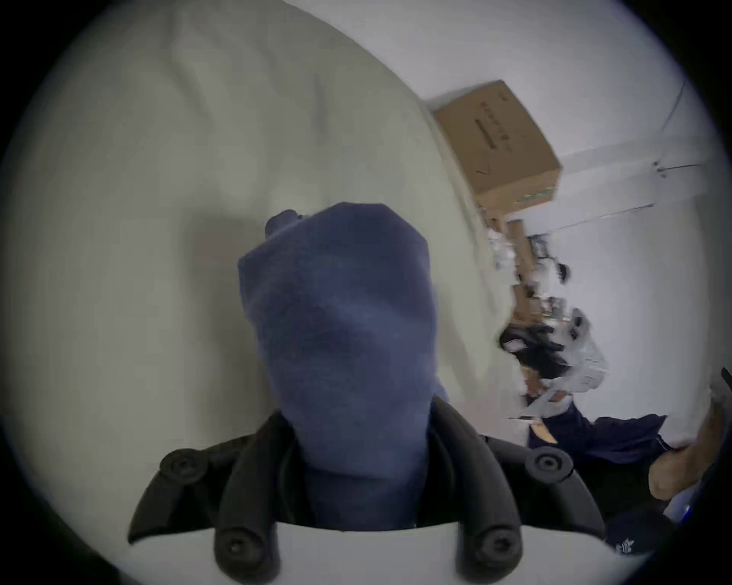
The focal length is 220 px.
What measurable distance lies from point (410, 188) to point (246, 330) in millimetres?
335

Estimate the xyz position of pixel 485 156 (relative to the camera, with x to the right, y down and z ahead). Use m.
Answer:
(0.590, -0.680, 0.829)

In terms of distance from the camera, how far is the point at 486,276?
67.0 centimetres

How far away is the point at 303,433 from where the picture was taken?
64 millimetres

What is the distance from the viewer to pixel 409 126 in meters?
0.452

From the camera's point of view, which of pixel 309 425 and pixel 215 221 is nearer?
pixel 309 425

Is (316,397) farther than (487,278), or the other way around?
(487,278)

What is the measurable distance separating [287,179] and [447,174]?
1.988ft

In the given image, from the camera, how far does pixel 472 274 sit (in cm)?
51.7

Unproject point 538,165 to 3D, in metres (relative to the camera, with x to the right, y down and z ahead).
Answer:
(0.792, -0.590, 0.668)

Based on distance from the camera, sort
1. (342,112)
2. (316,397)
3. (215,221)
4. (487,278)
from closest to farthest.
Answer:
(316,397)
(215,221)
(342,112)
(487,278)

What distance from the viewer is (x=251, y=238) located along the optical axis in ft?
0.452

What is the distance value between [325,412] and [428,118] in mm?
1072

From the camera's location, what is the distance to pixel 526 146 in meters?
0.681

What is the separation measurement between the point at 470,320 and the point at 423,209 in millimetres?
257

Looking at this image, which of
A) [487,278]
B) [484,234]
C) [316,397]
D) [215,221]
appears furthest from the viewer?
[484,234]

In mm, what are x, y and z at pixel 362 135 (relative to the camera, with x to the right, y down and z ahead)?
(-6, -237, 268)

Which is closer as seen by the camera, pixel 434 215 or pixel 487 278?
pixel 434 215

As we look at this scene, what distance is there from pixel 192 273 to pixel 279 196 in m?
0.093

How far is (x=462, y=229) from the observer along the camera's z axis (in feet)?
1.774

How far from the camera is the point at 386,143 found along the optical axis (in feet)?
1.046

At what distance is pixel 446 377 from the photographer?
0.997 feet

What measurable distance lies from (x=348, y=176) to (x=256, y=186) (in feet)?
0.384
